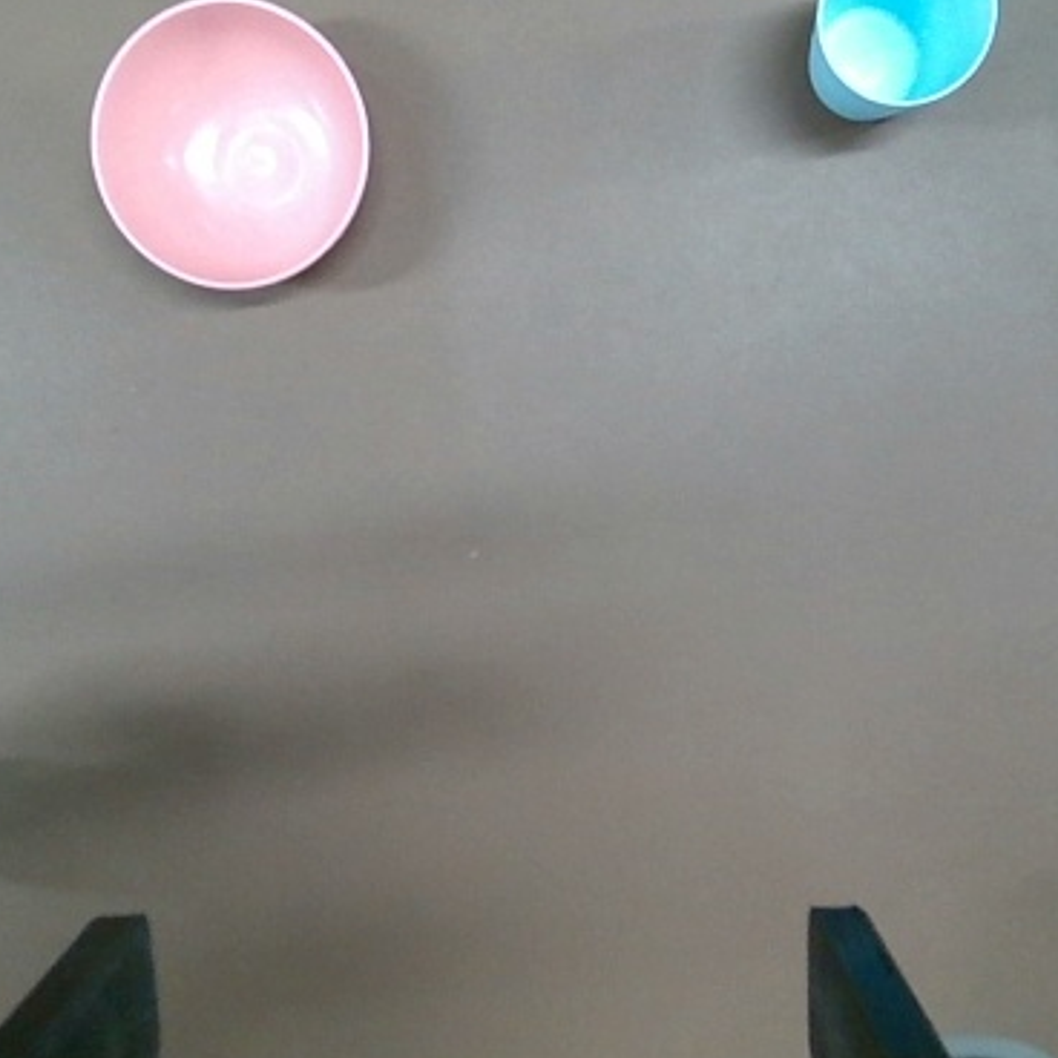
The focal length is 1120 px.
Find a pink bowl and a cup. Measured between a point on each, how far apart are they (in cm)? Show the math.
Pink bowl: at (228, 113), depth ≈ 56.2 cm
Cup: at (907, 18), depth ≈ 54.0 cm
Offset across the image ≈ 34.0 cm
Depth offset = 56.2 - 54.0 = 2.2 cm
Total distance = sqrt(offset across the image^2 + depth offset^2) = sqrt(34.0^2 + 2.2^2) = 34.1 cm
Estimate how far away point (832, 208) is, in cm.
56.0
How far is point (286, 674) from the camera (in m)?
0.613
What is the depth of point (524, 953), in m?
0.630
